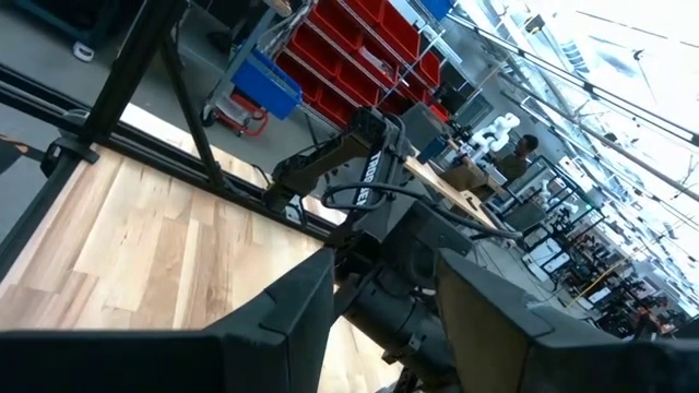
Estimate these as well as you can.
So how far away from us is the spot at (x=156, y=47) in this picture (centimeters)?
54cm
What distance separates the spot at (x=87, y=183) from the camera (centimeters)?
54cm
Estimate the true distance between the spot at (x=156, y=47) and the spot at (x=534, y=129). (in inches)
224in
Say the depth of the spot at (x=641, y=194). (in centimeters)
487cm
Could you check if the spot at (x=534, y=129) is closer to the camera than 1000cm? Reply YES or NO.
YES
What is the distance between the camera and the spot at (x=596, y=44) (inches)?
172in
